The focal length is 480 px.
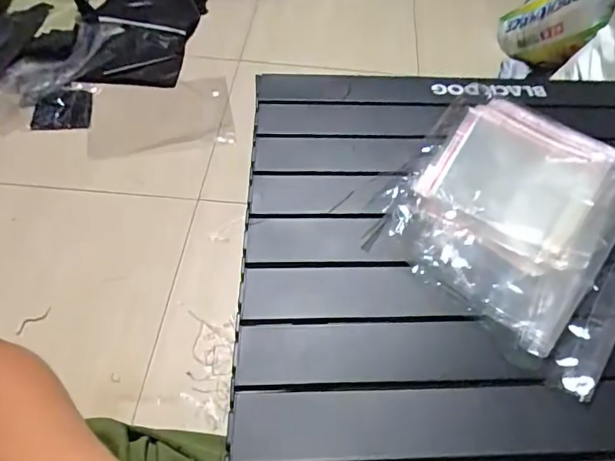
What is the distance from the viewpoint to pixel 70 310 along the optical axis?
2.992ft

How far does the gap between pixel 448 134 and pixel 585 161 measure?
6.20 inches

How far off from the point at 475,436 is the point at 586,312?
15.9cm

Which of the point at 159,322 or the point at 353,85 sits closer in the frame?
the point at 353,85

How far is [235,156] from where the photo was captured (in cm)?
115.1

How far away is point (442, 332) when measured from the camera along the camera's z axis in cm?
41.7

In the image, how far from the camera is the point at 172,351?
2.849ft

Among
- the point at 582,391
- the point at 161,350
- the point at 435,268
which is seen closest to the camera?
the point at 582,391

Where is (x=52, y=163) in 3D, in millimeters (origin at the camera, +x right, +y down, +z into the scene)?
(-568, -149, 1121)

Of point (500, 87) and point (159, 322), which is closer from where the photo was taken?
point (500, 87)

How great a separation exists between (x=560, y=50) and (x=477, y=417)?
3.733 ft

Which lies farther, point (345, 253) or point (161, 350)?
point (161, 350)

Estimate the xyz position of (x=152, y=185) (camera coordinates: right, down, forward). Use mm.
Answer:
(-340, -100, 1093)

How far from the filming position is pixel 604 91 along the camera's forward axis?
0.62 metres

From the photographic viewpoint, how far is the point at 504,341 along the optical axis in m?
0.41

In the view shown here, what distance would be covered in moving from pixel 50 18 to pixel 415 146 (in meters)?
1.25

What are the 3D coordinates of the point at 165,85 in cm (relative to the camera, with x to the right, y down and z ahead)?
(-37.7, -38.8, 131.5)

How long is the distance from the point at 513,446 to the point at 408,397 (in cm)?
8.6

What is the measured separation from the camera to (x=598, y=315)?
1.368 ft

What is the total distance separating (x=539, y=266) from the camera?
1.455ft

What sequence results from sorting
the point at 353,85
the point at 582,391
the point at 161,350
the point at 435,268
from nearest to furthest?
the point at 582,391, the point at 435,268, the point at 353,85, the point at 161,350

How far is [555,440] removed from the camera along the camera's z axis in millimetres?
361

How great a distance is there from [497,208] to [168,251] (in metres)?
0.70
